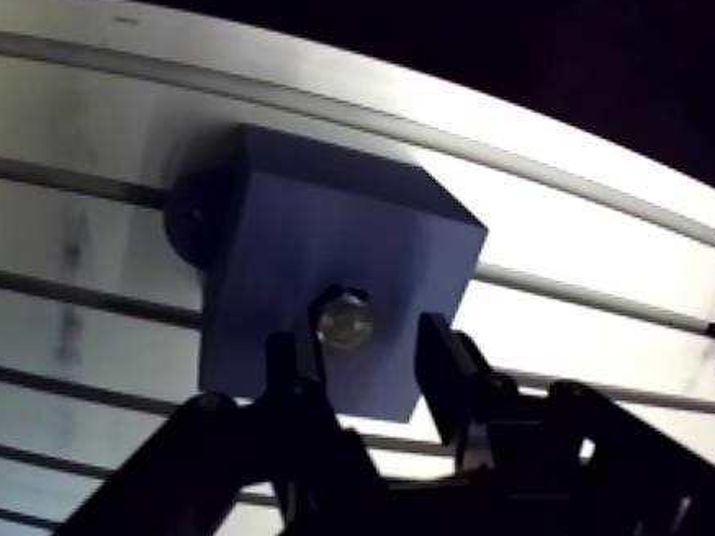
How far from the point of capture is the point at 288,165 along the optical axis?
0.182m

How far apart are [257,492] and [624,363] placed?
0.682ft

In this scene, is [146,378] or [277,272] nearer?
[277,272]

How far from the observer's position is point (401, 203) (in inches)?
7.02

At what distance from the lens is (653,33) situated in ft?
0.812

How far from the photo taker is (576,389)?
13.8 cm

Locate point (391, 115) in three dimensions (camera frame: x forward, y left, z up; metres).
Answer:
(0.241, -0.014, 0.059)

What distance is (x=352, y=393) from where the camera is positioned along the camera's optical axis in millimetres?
200

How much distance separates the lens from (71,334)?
25.2 cm

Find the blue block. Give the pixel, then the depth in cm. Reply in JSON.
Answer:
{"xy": [288, 242], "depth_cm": 17.3}

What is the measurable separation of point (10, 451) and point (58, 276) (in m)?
0.112

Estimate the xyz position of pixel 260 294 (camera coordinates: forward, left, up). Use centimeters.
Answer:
(17.8, 2.8, -0.8)

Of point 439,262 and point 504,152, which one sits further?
point 504,152

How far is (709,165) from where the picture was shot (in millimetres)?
281

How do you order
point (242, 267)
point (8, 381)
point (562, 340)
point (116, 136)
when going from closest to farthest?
point (242, 267)
point (116, 136)
point (8, 381)
point (562, 340)

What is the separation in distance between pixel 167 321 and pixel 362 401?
103mm

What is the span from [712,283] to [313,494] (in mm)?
299

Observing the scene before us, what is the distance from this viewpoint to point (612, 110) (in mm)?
259
